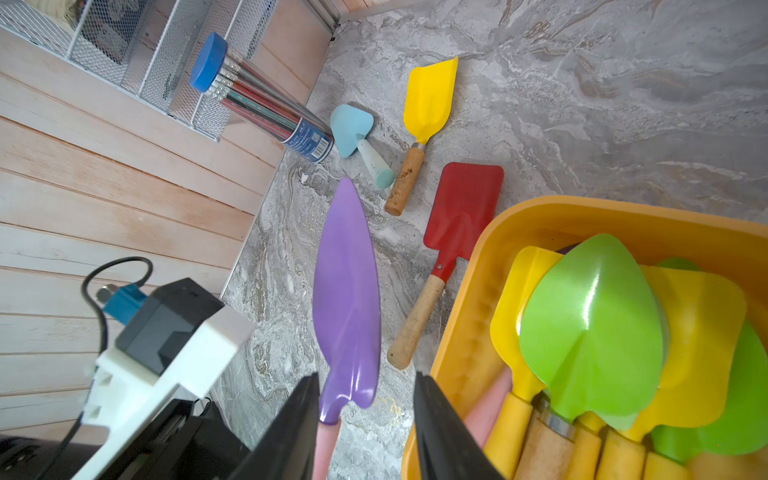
(1) Sorting items by how far they are from the camera, farthest first, does the yellow shovel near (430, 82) come after the green blade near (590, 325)?
Solution: no
(2) Measuring each object's horizontal distance from the right edge of the image, which is closer, the yellow shovel or the green blade?
Solution: the green blade
(3) Which side of the green blade is the inner side, facing the yellow shovel, in the image, left or right?
Solution: left
